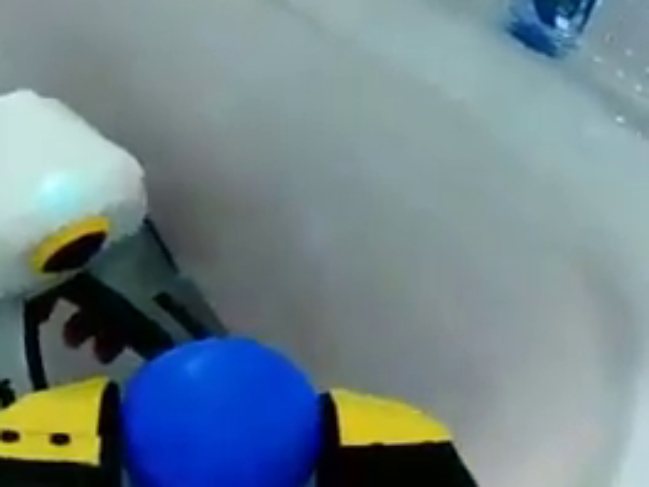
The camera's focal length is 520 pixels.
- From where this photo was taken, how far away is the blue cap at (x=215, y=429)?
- about 8.9 centimeters
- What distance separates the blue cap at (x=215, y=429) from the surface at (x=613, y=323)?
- about 10.1 centimeters
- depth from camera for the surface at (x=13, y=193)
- about 12.2 centimeters
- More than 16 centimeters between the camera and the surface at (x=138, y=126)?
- yep
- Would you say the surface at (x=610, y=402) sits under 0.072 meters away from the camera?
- nope
